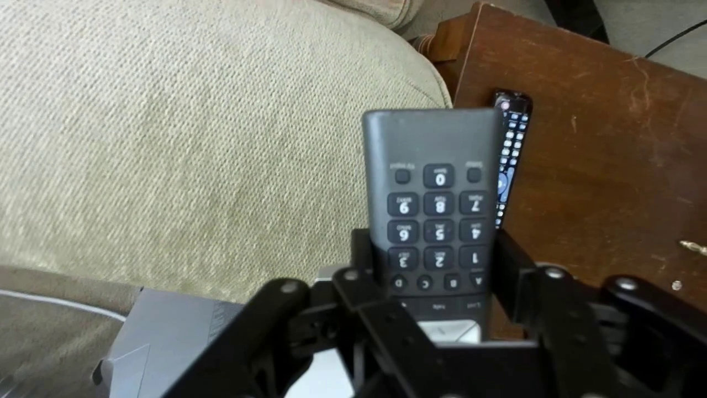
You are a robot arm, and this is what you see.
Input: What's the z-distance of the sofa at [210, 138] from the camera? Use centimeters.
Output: ~27.5 centimeters
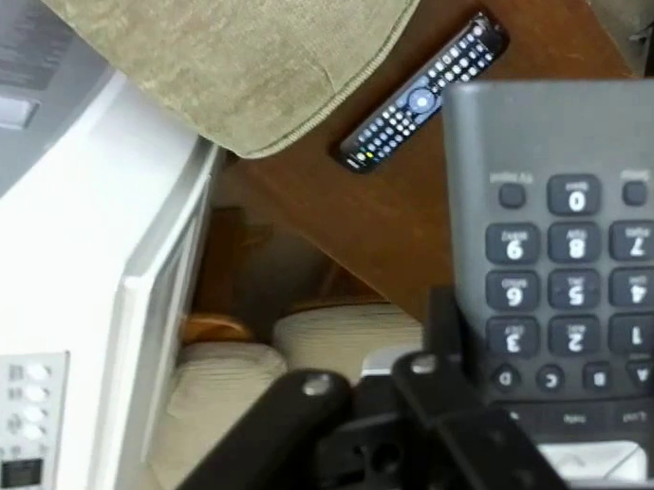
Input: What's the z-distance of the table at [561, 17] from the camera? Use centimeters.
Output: ~65.0 centimeters
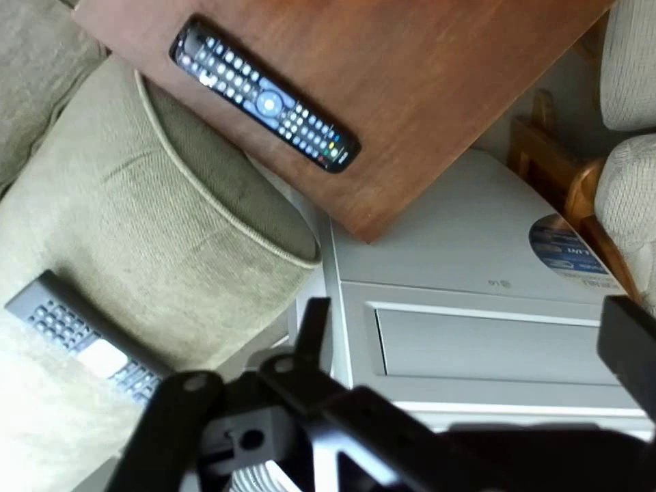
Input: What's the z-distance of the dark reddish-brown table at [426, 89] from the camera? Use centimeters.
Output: ~54.7 centimeters
